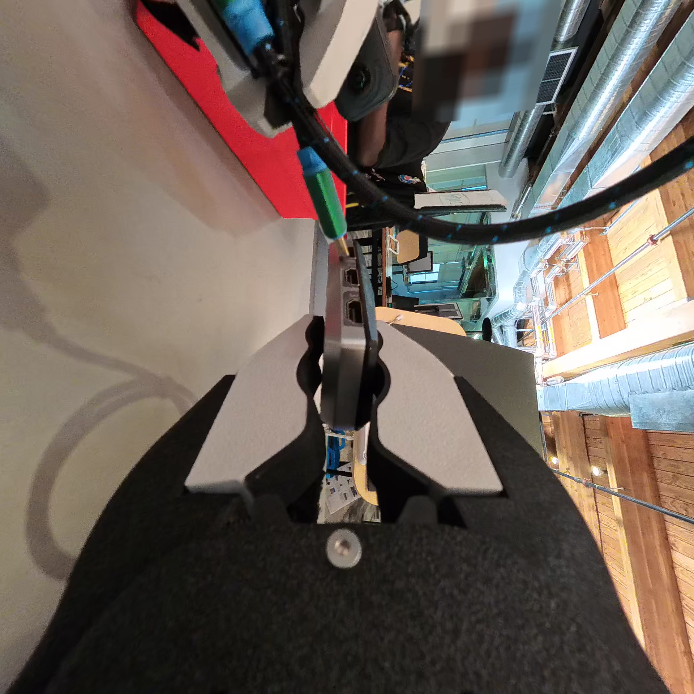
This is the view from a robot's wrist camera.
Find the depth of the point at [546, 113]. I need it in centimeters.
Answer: 443.0 centimeters
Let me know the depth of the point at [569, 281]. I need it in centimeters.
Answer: 484.8 centimeters
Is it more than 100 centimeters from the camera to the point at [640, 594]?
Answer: yes
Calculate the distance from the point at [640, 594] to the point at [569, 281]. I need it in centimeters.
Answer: 414.2 centimeters
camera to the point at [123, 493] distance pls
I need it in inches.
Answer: 2.4 inches
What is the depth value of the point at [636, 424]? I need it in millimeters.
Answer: 2263 millimeters
